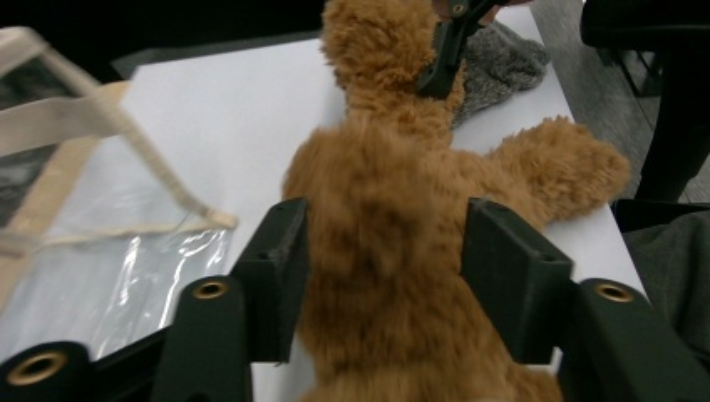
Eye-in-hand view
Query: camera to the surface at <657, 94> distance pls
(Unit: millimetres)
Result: I'd say 1122mm.
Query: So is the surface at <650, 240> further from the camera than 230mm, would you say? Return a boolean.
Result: true
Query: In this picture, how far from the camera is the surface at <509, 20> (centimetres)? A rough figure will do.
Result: About 40cm.
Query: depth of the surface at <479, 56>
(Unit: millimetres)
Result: Roughly 334mm.
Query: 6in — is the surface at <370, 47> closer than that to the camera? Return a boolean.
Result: false
